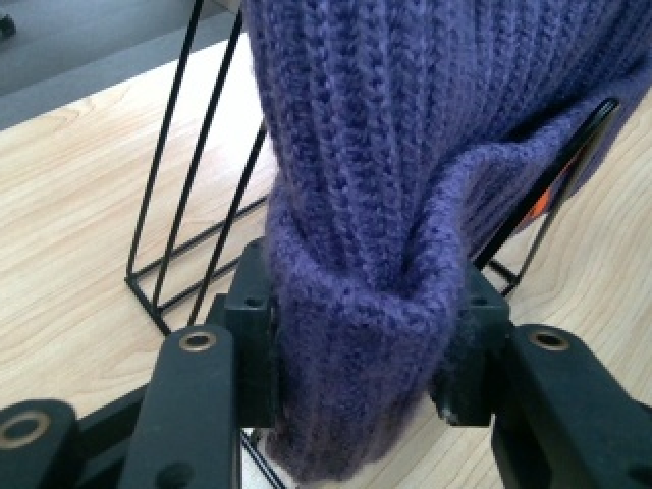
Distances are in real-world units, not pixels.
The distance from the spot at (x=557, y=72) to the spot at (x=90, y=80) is 1.52 m.
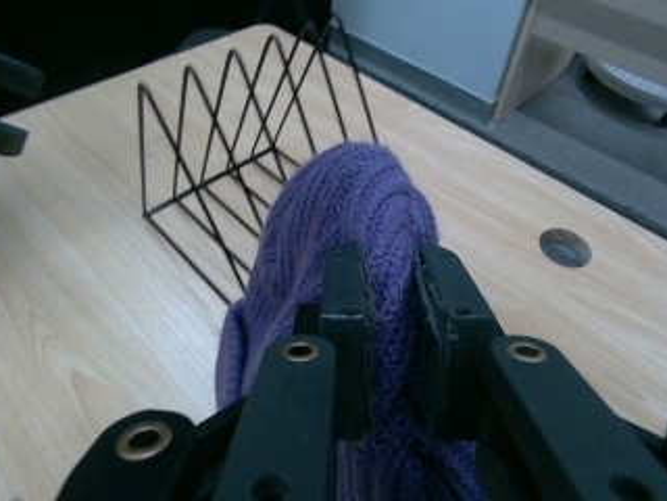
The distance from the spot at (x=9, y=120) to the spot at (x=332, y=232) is 0.56 m.
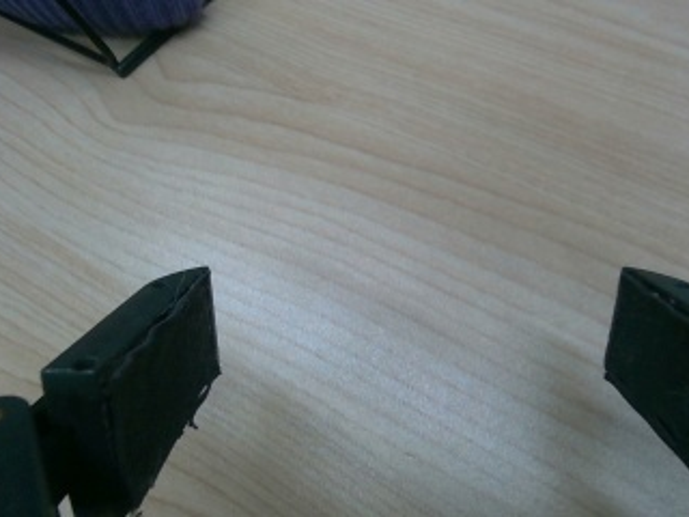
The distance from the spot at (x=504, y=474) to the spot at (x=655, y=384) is 0.04 m.
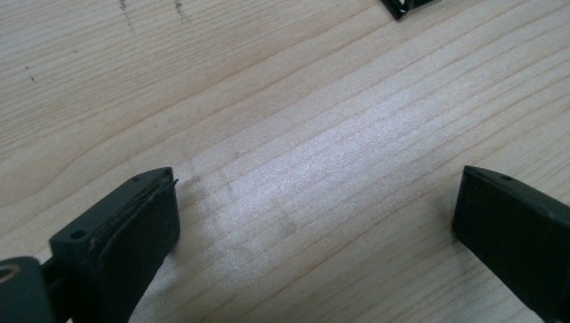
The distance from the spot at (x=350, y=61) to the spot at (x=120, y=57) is 0.09 m.
